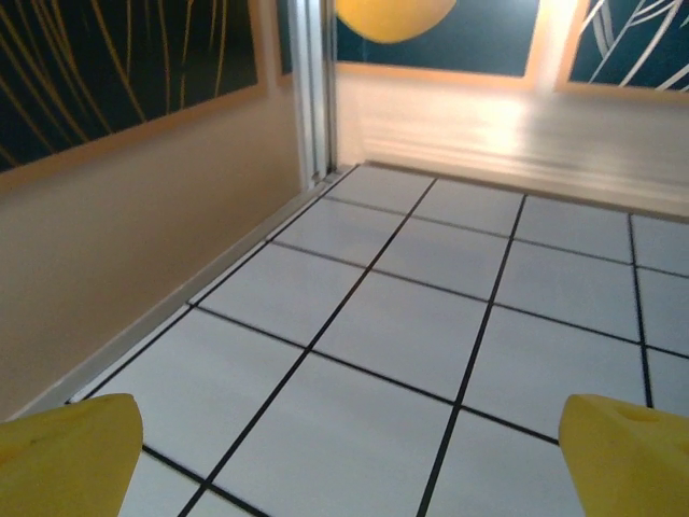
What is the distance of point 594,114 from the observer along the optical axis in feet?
1.384

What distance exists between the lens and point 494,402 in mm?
246

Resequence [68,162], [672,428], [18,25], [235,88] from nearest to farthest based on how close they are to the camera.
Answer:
[672,428], [18,25], [68,162], [235,88]

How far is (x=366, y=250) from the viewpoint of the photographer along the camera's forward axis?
37.9cm

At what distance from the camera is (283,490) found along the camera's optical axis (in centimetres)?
20.6

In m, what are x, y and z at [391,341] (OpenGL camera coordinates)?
(0.033, -0.054, -0.287)

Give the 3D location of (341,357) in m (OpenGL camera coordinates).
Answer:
(0.000, -0.062, -0.277)

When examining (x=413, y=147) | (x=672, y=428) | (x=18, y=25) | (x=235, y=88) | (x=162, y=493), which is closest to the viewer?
(x=672, y=428)

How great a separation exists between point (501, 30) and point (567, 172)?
16.3 centimetres

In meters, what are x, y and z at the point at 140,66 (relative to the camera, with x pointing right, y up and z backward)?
(-0.154, 0.148, -0.322)

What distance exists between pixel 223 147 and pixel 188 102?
0.058 metres

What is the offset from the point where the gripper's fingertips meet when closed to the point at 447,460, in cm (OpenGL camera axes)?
(5.2, -6.8, -12.4)

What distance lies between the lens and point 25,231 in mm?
268

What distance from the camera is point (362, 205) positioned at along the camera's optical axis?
0.450 metres

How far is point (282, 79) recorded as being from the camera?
488mm

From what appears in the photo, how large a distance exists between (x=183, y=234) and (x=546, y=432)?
0.325m

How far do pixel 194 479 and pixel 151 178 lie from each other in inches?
9.45

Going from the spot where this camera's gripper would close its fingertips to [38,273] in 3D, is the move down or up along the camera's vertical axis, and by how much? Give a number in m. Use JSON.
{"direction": "up", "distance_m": 0.026}

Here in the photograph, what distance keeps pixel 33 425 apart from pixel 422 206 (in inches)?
15.90

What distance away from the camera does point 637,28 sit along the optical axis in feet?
1.242

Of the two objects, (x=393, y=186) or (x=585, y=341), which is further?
(x=393, y=186)

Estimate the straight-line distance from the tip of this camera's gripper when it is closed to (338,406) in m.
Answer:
0.160

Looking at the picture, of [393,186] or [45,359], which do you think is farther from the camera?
[393,186]

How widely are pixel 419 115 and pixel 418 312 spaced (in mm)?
285

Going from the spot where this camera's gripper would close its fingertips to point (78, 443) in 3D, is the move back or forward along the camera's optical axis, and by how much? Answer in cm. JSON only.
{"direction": "back", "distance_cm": 2.0}

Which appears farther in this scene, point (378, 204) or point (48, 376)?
point (378, 204)

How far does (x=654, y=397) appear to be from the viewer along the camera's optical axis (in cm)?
24.7
